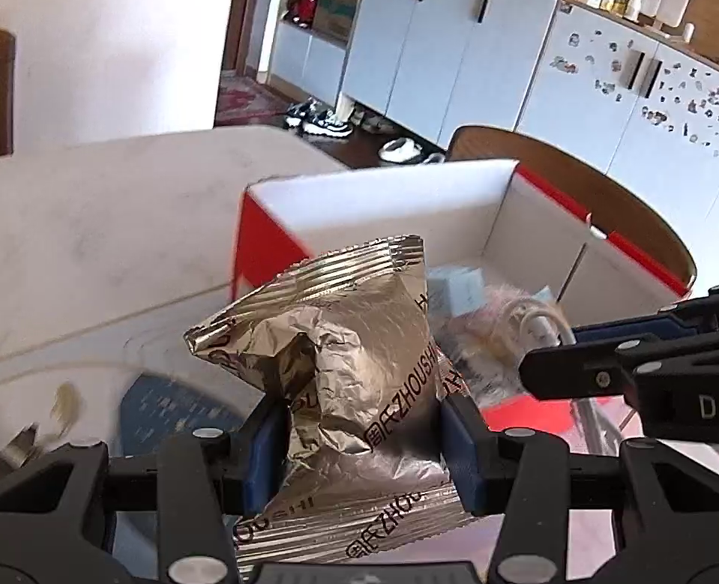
Which is farther away in this picture, the crumpled silver foil snack bag at (x=346, y=341) or the box at (x=390, y=207)?
The box
What's the camera's distance to pixel (x=20, y=453)?
25 centimeters
Which one is less deep in the scene, pixel (x=429, y=157) or pixel (x=508, y=7)?
Pixel (x=508, y=7)
Pixel (x=220, y=37) — depth?
129 centimeters
Which one is more in the foreground, pixel (x=307, y=124) or pixel (x=157, y=212)?
Pixel (x=157, y=212)
the depth at pixel (x=411, y=49)?
233 centimeters
How distant is pixel (x=220, y=37) from the box at (x=390, y=207)?
109 centimeters
